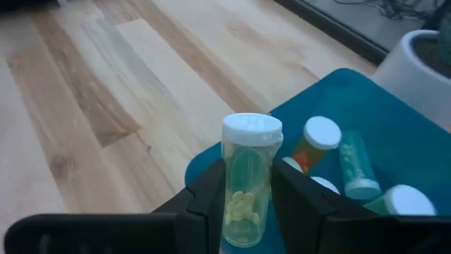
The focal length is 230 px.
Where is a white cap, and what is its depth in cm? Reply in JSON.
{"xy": [251, 129], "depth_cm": 9.4}
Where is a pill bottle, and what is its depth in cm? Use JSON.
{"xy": [321, 137], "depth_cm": 16.5}
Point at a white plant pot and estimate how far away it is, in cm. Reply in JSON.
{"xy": [420, 87], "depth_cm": 21.7}
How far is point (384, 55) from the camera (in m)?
0.316
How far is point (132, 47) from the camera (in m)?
0.304
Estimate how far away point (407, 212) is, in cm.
13.8
